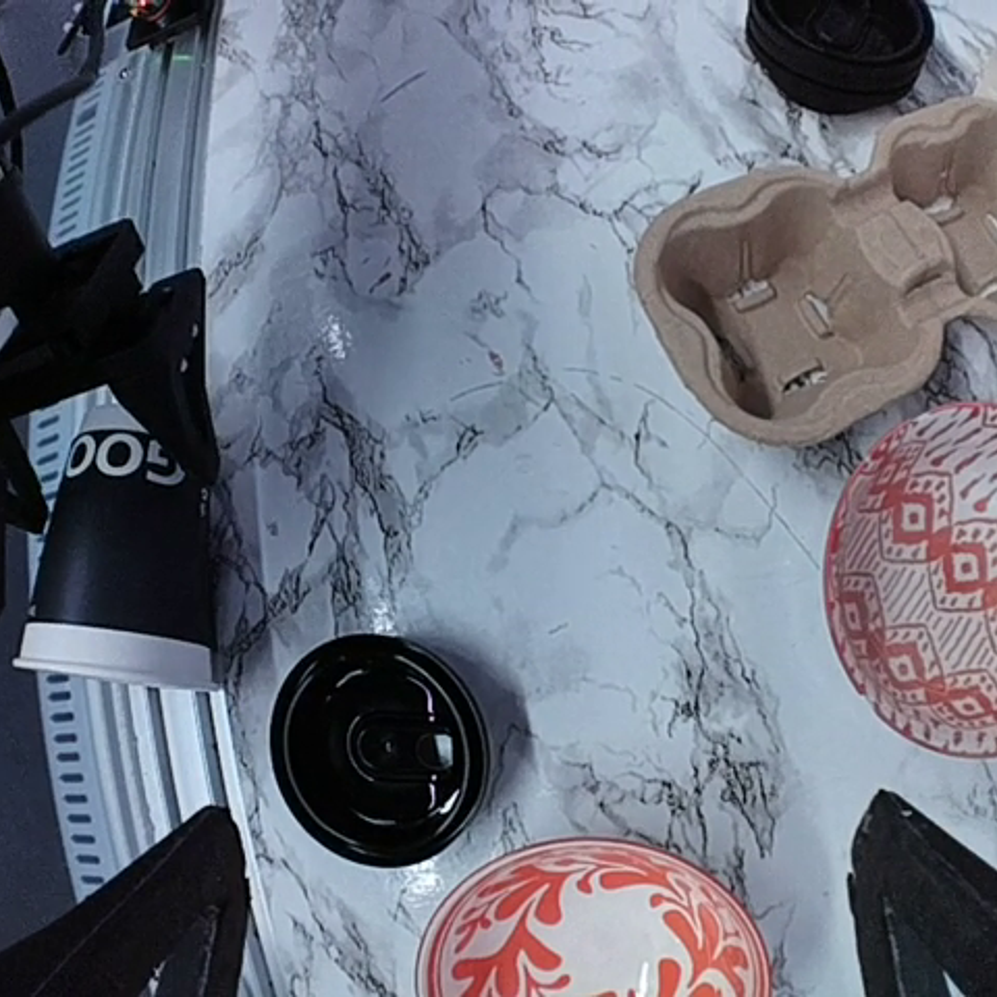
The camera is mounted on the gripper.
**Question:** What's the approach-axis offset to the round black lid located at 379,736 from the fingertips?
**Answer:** Approx. 136 millimeters.

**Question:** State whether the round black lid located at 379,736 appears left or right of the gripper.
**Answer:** It's left for the round black lid located at 379,736.

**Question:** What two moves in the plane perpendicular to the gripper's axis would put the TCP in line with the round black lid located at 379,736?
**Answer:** Aligning the claw with the round black lid located at 379,736 in the gripper's own frame takes 65 millimeters to the left and 114 millimeters down.

